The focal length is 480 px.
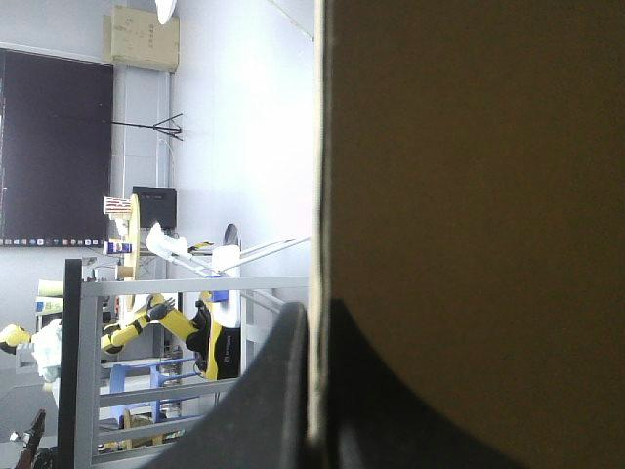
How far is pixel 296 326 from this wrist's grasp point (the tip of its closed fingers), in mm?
20

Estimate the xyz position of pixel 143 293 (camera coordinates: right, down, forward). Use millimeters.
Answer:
(-552, 280, 1621)

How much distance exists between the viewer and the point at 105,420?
10.992 feet

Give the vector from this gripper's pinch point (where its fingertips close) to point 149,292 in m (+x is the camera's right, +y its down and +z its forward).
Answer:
(-0.536, 0.247, 1.515)

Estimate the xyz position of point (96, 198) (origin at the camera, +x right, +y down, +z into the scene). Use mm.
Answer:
(-2156, -114, 4941)

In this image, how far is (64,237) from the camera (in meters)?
4.81

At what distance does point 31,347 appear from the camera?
7.529 ft

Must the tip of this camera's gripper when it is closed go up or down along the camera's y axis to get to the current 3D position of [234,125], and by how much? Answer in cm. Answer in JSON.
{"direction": "up", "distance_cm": 64.8}

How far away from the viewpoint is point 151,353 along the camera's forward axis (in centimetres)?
479.8

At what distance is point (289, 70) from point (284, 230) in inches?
35.48

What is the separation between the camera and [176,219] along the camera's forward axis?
4.99 m

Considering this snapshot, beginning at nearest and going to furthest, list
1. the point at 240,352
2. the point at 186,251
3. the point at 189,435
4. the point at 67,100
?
the point at 189,435 → the point at 186,251 → the point at 240,352 → the point at 67,100

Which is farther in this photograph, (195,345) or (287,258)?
(195,345)

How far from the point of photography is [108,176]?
16.422 feet

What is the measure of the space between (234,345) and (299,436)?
3.10 m

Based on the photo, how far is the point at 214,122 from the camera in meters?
3.99

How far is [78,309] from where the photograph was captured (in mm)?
1449

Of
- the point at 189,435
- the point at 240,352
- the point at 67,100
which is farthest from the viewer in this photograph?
the point at 67,100

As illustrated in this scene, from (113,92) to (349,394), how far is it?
18.157 ft

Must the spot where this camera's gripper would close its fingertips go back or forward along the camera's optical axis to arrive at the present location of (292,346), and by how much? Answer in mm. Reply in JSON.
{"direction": "back", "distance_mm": 27}

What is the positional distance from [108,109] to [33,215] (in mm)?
1280

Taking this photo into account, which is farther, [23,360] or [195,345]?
[195,345]

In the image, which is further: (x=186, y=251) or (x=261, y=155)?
(x=261, y=155)

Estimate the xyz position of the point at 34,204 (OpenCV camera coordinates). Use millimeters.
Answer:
(-2660, -52, 4742)

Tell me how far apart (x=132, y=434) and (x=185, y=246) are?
965mm

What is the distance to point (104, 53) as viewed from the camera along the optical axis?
507.2 cm

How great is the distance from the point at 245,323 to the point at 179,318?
1.01m
